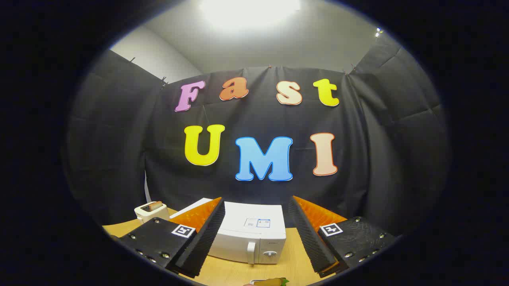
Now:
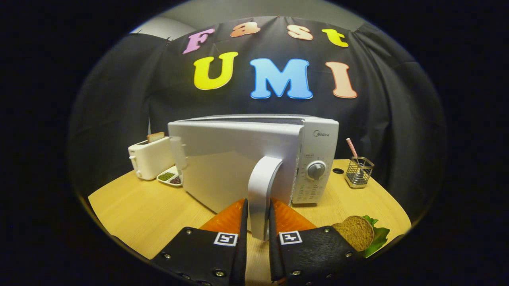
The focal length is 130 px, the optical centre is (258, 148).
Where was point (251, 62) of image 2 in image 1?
[237, 140]
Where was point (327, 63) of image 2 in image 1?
[311, 137]
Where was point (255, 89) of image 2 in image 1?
[239, 171]
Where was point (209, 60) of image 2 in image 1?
[198, 131]
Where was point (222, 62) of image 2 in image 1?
[210, 136]
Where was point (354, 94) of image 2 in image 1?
[334, 170]
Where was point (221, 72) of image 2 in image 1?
[209, 148]
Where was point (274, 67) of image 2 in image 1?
[258, 148]
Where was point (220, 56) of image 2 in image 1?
[208, 128]
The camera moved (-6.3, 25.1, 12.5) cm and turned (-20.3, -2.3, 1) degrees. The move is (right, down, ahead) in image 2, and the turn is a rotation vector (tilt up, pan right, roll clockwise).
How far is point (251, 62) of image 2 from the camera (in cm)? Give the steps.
Same point in image 1: (237, 140)
Lens distortion: too large to triangulate
Estimated depth ≈ 60.3 cm
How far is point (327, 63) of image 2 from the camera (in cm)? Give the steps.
Same point in image 1: (311, 137)
Lens distortion: too large to triangulate
Estimated depth ≈ 52.4 cm
